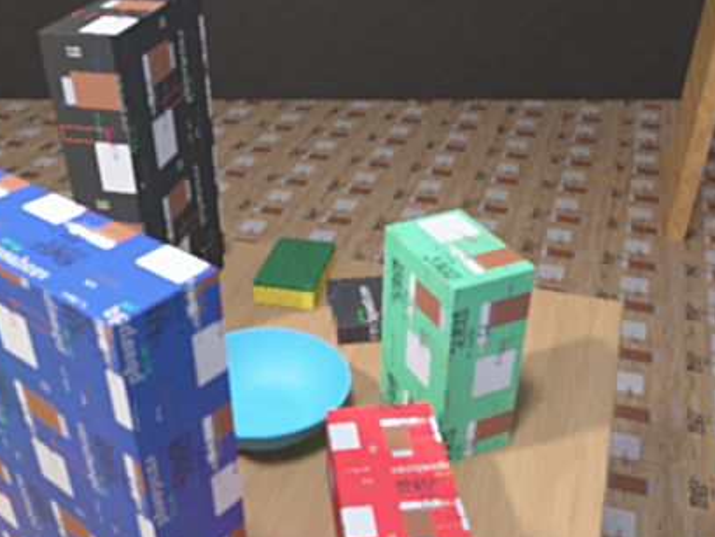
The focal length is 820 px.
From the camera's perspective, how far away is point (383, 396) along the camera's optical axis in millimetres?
698

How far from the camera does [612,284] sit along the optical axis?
254.8cm

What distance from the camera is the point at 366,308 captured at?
0.788m

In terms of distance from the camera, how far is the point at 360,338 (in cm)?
77.3

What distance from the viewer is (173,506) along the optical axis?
14.15 inches

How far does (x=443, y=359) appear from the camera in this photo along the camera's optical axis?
1.912ft

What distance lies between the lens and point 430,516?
1.632 ft

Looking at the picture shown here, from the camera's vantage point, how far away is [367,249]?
107.45 inches

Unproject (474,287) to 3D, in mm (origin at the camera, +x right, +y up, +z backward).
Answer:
(79, -14, -554)

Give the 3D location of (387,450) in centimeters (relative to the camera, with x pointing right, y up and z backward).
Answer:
(2.1, -12.4, -54.9)

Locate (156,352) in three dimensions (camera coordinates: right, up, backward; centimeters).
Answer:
(-7.9, -3.3, -32.1)

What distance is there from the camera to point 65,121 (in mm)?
652
